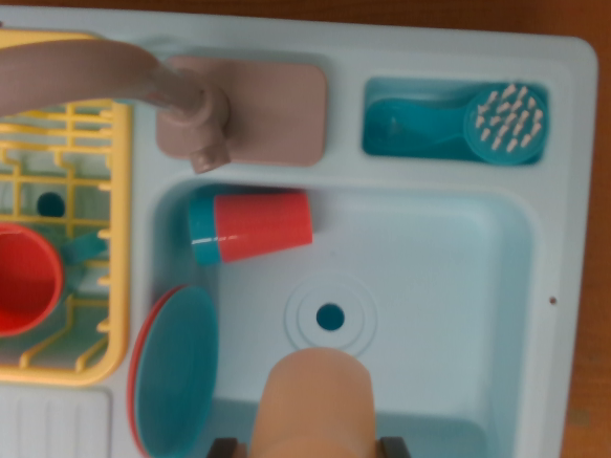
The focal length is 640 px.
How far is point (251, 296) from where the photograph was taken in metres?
0.405

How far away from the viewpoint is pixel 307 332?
406 mm

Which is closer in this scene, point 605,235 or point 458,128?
point 458,128

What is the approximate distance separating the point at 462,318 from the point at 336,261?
0.086 m

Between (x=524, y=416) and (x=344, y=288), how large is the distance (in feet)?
0.415

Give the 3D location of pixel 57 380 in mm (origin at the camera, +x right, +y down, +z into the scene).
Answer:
(-132, 81, 342)

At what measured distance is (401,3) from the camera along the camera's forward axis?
422 millimetres

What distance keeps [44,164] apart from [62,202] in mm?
26

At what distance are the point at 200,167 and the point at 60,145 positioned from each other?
0.444 ft

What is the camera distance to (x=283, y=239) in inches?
14.49

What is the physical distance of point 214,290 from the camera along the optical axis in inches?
15.89

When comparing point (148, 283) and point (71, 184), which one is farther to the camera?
point (71, 184)

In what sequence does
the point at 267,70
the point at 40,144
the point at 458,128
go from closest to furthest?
the point at 267,70 → the point at 458,128 → the point at 40,144

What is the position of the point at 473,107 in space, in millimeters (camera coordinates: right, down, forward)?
(85, -61, 325)

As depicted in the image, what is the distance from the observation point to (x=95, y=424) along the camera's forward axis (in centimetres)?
35.2

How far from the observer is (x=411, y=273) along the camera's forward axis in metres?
0.398

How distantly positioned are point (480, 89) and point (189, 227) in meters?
0.181

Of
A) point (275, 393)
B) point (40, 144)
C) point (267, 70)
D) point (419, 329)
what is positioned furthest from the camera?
point (419, 329)

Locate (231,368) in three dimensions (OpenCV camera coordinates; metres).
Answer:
(-0.048, 0.090, 0.410)

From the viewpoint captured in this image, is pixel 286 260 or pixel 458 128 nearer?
pixel 458 128

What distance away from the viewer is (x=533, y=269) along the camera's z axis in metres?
0.336

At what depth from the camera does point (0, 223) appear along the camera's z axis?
0.334 metres

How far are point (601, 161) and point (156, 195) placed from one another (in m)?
0.284
